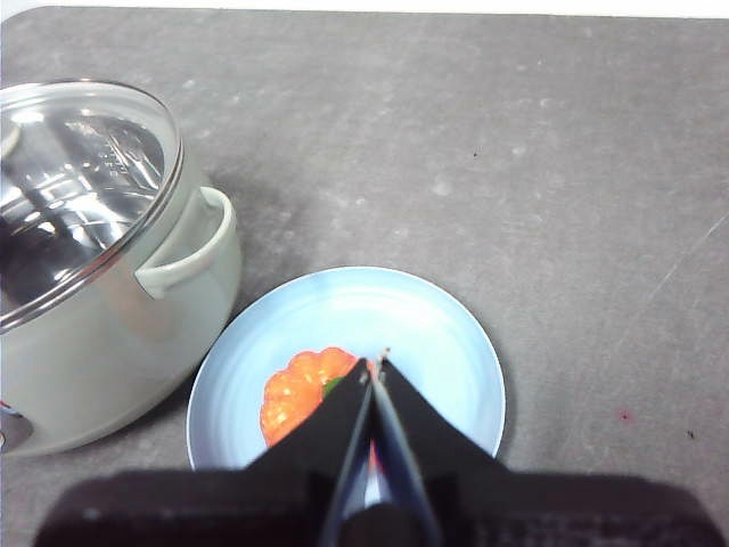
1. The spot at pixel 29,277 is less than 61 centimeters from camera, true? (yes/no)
yes
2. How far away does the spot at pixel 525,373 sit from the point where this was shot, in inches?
13.7 inches
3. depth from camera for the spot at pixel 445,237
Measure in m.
0.436 meters
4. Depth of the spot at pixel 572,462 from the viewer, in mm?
310 millimeters
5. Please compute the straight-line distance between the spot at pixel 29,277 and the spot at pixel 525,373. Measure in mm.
398 millimeters
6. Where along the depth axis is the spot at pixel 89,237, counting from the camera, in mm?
441 millimeters
